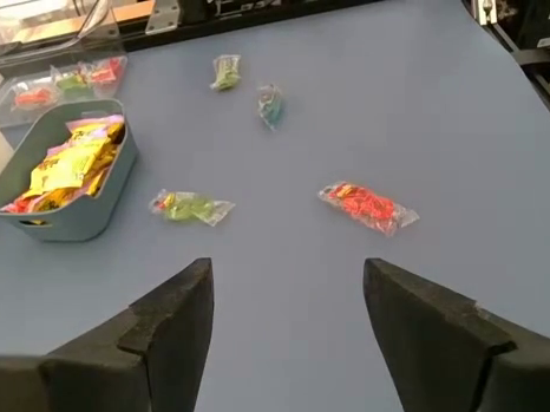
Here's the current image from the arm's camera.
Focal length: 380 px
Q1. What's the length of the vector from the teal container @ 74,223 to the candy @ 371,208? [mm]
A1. About 263mm apart.

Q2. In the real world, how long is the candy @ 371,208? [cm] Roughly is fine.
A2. I'd say 8cm.

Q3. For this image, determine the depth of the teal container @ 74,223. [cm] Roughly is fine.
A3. It's roughly 35cm from the lens.

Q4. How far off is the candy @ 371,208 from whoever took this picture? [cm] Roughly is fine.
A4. I'd estimate 32cm.

